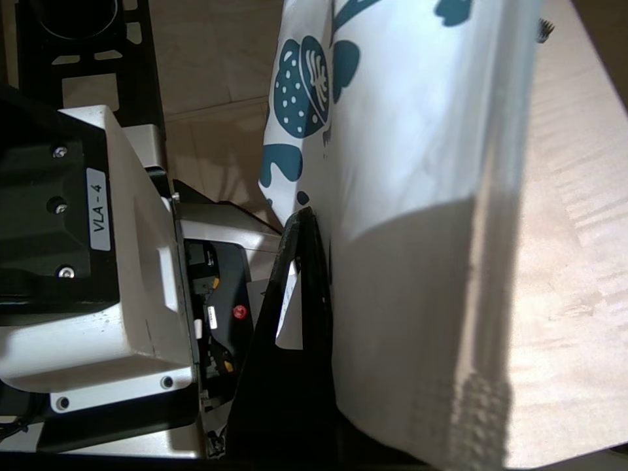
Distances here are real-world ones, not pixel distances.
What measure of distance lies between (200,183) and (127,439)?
0.833 m

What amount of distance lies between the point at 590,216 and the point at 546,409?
0.143 metres

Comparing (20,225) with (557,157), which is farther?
(557,157)

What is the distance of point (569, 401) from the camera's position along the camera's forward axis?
287 mm

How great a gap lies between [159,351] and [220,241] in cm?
56.9

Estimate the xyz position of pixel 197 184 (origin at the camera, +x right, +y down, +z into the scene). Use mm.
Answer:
(-317, -138, 1121)

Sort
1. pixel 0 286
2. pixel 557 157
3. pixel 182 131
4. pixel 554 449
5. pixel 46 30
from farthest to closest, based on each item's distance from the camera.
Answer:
1. pixel 182 131
2. pixel 46 30
3. pixel 557 157
4. pixel 554 449
5. pixel 0 286

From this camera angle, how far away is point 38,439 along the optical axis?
1.224 feet

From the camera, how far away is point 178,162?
3.727 ft

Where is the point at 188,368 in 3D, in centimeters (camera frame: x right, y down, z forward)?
(-12.3, 12.8, 39.9)

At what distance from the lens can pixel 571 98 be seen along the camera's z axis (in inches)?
13.81

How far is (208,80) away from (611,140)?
1.089 meters

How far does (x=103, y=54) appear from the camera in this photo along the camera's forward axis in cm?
47.9

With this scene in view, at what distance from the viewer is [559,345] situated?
29.7 centimetres

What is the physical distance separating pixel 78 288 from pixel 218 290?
0.636m

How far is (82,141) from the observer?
7.66 inches

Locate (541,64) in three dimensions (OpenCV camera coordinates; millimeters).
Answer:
(184, -140, 357)

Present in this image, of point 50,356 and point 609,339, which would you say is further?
point 609,339

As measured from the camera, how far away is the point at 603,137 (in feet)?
1.129

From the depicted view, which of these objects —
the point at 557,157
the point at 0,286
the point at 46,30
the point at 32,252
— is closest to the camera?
the point at 0,286

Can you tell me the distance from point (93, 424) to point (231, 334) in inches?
15.81

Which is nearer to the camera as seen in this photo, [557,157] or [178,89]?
[557,157]

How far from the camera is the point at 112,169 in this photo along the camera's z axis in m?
0.208
